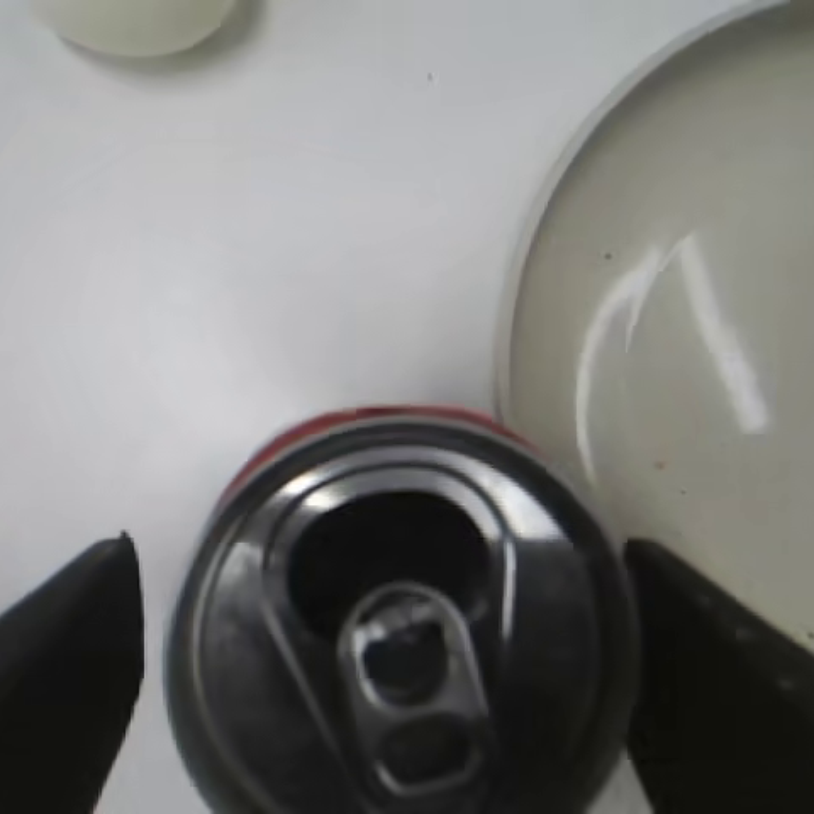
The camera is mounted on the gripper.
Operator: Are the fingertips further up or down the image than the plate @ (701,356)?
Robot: Down
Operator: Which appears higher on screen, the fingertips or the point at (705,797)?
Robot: The fingertips
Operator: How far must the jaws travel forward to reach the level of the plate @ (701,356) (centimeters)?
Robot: ~11.3cm
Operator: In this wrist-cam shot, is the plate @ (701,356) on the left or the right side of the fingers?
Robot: Right
